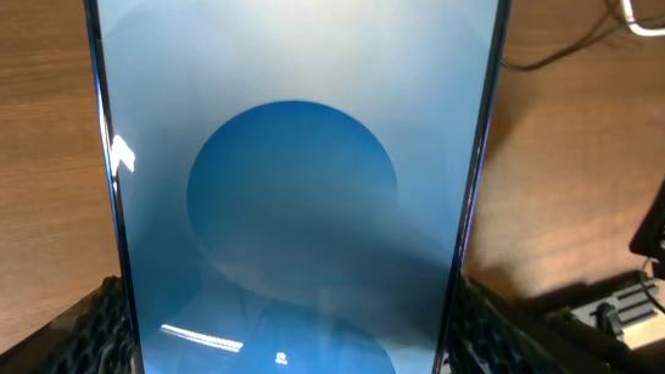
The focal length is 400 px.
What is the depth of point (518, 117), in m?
0.46
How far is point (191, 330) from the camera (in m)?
0.09
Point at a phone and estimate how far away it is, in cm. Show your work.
Location: (297, 56)
Edge pixels: (106, 158), (480, 158)
Apparent span = 480 - 106 = 374 px
Physical span: about 7.5 cm
Distance from the camera = focal length * physical span / apparent span = 400 * 7.5 / 374 = 8.0 cm
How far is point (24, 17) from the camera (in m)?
0.29
